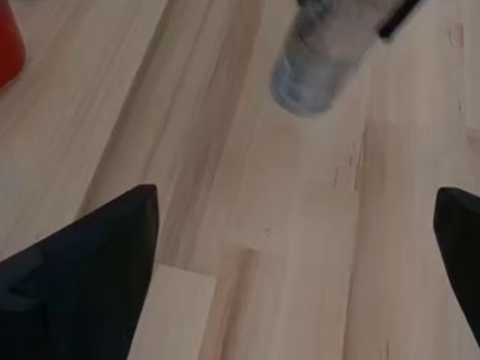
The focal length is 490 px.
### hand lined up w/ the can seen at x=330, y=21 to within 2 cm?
No.

